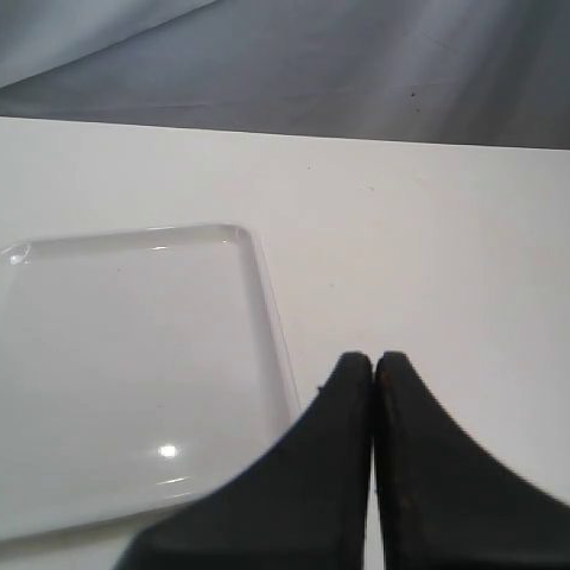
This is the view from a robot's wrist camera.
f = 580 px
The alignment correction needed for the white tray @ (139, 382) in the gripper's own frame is 13.4 centimetres left and 11.8 centimetres down.
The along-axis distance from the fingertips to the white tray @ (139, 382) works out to 20.7 centimetres.
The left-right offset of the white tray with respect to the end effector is 13.4 centimetres left.
